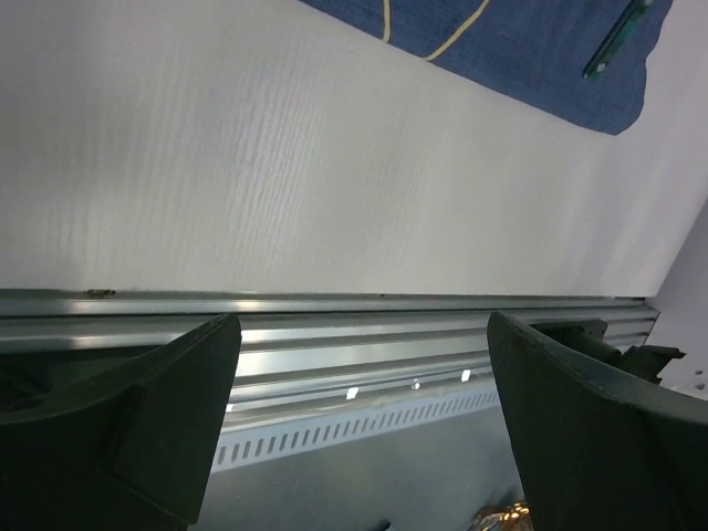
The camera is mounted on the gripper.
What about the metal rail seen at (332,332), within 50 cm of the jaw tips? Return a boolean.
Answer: True
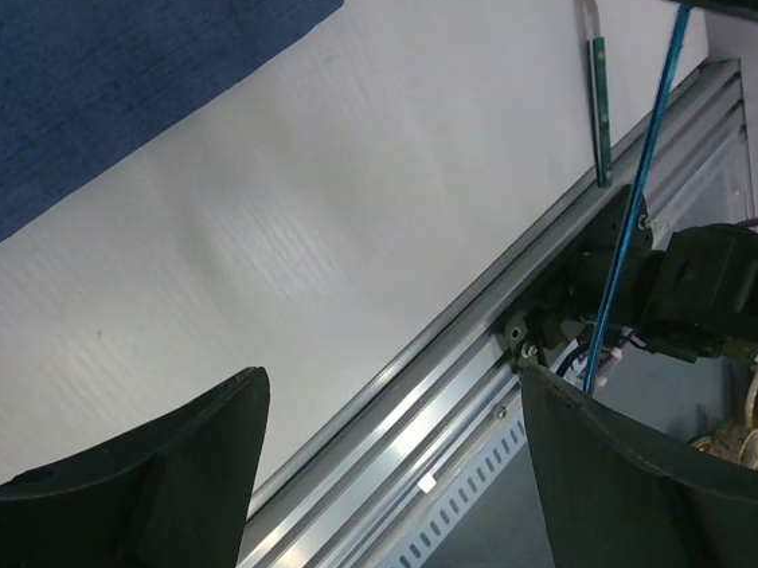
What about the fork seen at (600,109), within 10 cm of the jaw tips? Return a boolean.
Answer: False
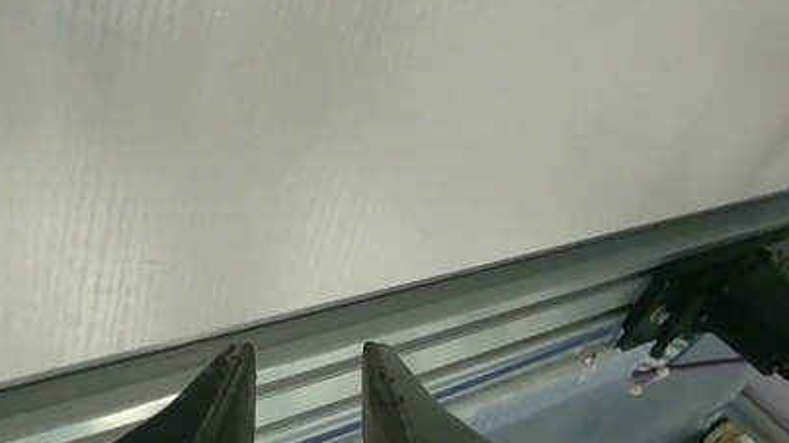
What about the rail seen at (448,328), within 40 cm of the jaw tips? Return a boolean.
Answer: True
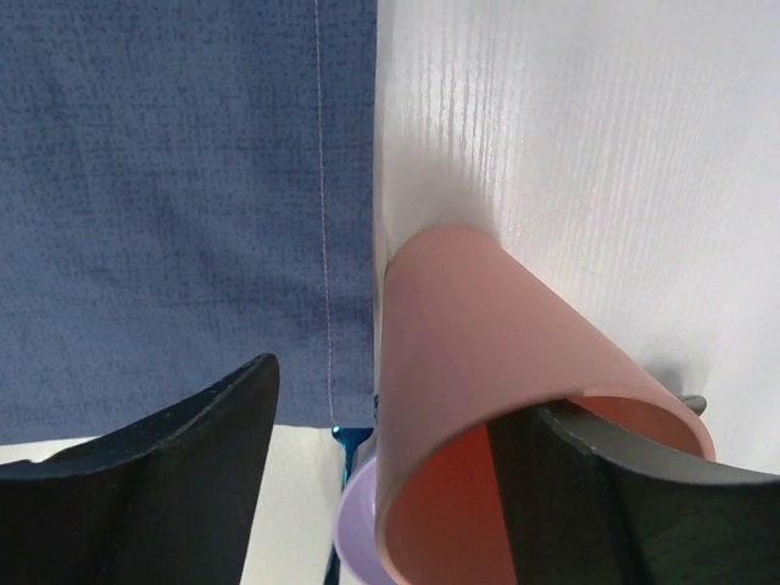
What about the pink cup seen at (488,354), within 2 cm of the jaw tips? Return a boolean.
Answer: False
